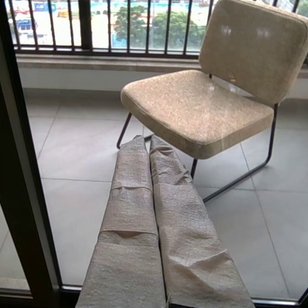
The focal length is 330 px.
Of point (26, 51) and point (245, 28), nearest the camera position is point (245, 28).
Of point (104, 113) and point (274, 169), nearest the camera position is point (274, 169).
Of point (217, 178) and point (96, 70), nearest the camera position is point (217, 178).
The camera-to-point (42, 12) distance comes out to 198 cm.
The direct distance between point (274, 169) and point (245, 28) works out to 70 cm.
